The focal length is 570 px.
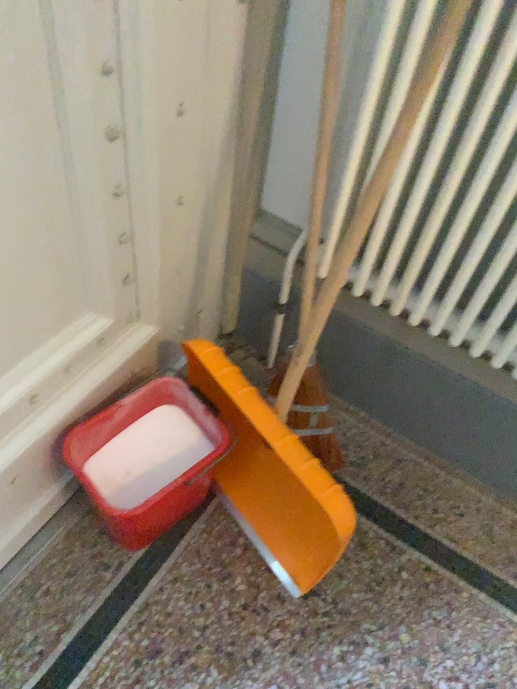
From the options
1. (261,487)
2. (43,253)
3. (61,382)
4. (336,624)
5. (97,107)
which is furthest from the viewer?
(261,487)

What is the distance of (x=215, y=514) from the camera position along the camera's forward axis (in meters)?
1.36

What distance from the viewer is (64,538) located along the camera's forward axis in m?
1.27

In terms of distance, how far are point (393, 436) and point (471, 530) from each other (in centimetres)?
30

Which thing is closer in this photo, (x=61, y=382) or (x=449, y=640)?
(x=61, y=382)

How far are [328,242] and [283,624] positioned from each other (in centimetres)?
80

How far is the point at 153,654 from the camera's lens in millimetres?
1135

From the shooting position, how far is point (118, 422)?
1231mm

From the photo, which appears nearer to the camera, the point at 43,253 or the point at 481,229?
the point at 43,253

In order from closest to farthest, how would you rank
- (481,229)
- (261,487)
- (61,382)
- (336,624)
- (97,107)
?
(97,107) → (481,229) → (61,382) → (336,624) → (261,487)

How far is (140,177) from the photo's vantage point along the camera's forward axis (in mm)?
1005

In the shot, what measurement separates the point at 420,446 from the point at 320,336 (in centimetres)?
40

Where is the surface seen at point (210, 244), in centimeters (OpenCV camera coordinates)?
(-12, -23, 139)

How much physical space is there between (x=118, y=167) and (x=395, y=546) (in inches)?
40.8

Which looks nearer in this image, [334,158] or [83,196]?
[83,196]

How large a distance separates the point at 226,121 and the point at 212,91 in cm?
9

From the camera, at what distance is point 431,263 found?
1153 millimetres

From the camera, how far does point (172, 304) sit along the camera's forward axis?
134 centimetres

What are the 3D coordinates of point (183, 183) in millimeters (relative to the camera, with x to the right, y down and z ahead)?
(-149, -310, 1146)

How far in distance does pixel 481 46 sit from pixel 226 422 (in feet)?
2.93

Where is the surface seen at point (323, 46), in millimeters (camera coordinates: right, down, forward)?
(126, -561, 1098)

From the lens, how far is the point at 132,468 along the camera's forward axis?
4.10ft

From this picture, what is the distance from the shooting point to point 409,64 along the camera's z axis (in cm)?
92
